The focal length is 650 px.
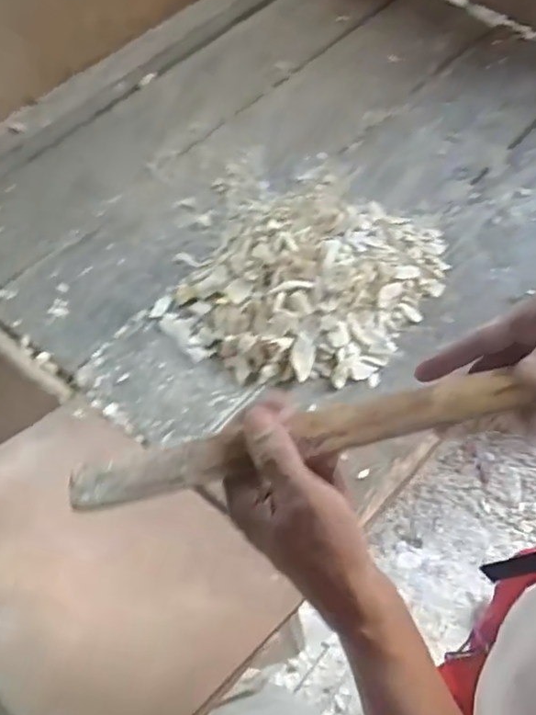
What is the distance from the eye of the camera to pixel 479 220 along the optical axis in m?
0.753

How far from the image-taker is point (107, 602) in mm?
542

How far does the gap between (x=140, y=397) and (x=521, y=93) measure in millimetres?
654

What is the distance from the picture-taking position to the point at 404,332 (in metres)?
0.679

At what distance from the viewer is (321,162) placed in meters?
0.852

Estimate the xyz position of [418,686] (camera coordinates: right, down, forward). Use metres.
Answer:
(0.084, 0.183, 0.357)

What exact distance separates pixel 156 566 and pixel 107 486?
0.700 ft

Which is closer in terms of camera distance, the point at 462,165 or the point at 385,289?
the point at 385,289

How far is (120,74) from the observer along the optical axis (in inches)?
39.68

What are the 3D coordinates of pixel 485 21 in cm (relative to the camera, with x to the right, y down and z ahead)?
(34.2, -52.5, 99.8)

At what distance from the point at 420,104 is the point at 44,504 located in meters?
0.671

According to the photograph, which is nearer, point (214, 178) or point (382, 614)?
point (382, 614)

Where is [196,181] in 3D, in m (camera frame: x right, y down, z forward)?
(-0.092, -0.229, 0.855)

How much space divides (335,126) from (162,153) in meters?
0.239

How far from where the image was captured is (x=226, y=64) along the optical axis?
3.138 feet

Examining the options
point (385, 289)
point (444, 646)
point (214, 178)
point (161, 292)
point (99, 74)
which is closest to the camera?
point (385, 289)

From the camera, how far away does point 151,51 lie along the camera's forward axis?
3.363 ft

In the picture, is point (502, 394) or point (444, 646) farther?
point (444, 646)

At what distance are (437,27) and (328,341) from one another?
614 millimetres

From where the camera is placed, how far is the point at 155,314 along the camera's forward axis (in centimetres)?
73.6

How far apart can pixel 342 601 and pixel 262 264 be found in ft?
1.374

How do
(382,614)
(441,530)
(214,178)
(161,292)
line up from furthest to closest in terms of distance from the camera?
(441,530) → (214,178) → (161,292) → (382,614)

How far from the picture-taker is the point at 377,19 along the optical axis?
1000 millimetres
